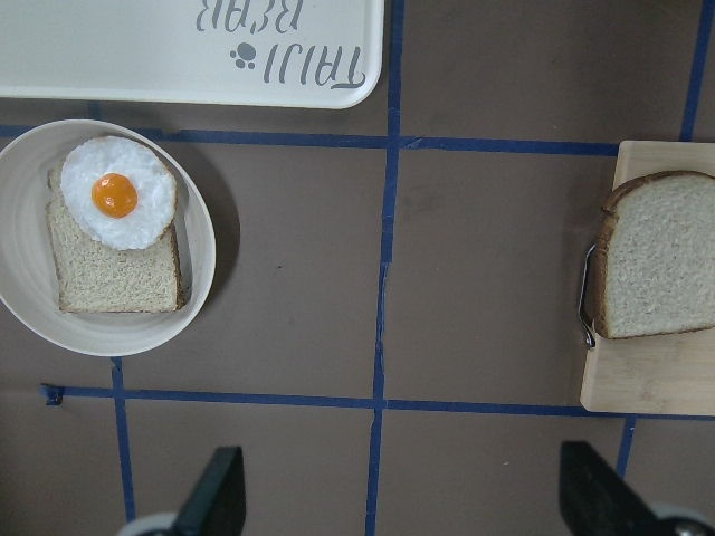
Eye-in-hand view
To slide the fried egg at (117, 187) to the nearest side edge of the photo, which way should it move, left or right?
left
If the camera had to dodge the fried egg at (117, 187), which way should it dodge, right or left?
right
